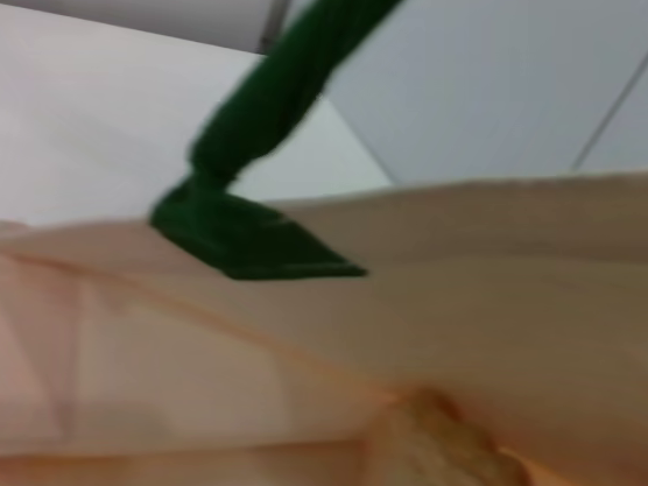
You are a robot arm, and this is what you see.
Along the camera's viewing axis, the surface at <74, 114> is 42.9 cm out.
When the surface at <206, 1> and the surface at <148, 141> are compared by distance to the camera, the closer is the surface at <148, 141>.
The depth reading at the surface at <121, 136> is 43.1 cm.
